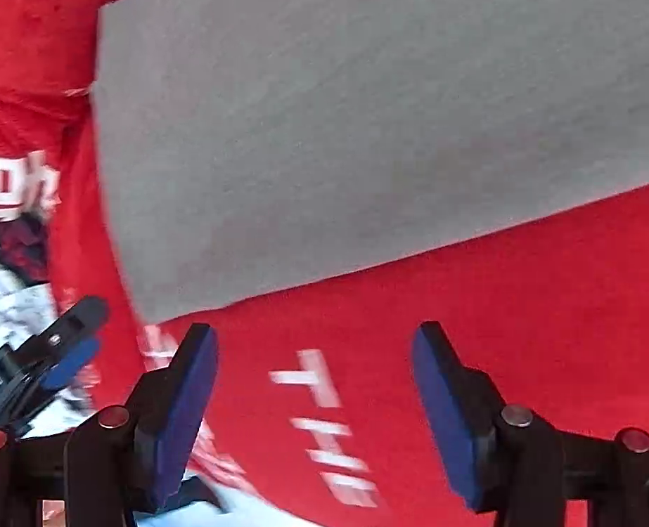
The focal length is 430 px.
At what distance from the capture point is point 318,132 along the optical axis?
16.2cm

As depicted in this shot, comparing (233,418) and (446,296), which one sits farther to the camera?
(233,418)

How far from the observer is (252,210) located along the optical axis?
0.662 ft

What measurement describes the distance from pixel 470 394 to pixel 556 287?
0.141 feet

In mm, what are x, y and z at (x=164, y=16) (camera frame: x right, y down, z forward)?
(-102, -155, 229)

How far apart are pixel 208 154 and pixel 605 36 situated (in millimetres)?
194

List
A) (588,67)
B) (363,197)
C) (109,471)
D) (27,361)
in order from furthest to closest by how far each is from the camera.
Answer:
(27,361) > (363,197) > (588,67) > (109,471)

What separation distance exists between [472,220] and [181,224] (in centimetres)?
19.0

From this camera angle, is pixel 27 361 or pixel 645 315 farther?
pixel 27 361

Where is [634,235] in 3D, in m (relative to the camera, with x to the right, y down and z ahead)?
(0.078, -0.005, 0.088)

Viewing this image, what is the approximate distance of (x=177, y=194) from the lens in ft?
0.836

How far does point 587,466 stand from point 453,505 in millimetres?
111

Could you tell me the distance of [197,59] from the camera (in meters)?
0.212

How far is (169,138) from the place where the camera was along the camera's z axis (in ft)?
0.816

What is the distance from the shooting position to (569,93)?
94 mm

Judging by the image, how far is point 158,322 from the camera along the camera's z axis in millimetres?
329

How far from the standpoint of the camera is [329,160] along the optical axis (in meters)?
0.161

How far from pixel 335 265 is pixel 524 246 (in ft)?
0.252

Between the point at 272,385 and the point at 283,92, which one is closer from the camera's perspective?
the point at 283,92

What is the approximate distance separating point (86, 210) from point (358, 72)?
51.4 cm

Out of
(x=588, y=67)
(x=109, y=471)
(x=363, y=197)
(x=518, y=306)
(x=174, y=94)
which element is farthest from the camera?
(x=174, y=94)

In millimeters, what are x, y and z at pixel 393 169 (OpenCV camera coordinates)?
(23, -31, 141)

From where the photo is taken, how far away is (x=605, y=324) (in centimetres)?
9.8
